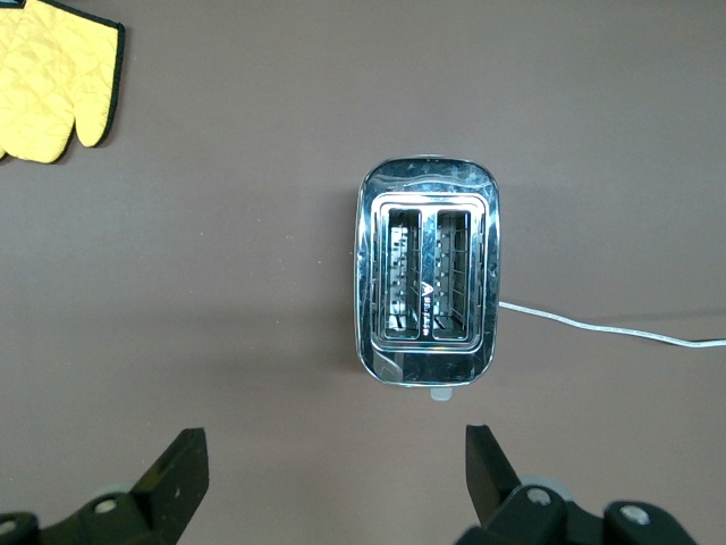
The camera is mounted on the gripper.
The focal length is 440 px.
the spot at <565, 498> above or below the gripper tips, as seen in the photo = below
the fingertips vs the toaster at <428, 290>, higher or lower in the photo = lower
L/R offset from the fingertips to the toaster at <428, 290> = right by 3.1 inches
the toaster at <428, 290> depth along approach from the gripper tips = 11.9 inches
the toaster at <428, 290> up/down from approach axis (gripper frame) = up by 0.3 inches
